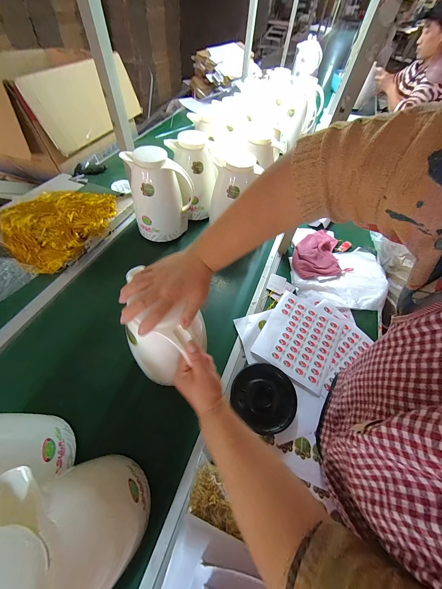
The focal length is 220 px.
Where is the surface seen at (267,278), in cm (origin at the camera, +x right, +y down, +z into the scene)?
(14.7, -5.0, 68.7)

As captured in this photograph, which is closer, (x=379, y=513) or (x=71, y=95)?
(x=379, y=513)

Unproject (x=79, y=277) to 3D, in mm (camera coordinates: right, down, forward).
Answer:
(-436, -51, 669)

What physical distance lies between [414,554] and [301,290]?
55.0cm

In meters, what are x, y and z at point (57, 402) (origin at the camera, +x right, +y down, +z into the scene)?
(-0.357, 0.236, 0.474)

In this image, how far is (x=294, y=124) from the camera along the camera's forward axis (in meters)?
1.22

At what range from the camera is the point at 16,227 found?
655mm

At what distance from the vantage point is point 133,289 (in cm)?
31.4

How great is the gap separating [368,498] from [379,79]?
8.382 ft

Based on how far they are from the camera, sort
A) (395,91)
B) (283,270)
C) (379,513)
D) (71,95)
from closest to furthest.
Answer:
1. (379,513)
2. (283,270)
3. (71,95)
4. (395,91)

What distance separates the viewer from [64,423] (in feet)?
1.40

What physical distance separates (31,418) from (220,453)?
0.35m

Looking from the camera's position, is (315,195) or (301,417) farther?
(301,417)

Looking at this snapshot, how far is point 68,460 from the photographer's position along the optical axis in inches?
15.06

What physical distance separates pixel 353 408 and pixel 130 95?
1.55 metres

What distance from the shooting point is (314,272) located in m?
0.70

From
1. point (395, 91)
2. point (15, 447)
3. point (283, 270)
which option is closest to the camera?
point (15, 447)

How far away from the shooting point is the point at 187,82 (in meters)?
1.63

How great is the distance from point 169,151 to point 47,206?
0.45 meters

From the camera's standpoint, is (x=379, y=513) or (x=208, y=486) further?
(x=208, y=486)

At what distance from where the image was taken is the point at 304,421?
47.4 centimetres

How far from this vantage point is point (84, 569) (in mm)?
237

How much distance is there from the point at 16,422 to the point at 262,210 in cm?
49.8
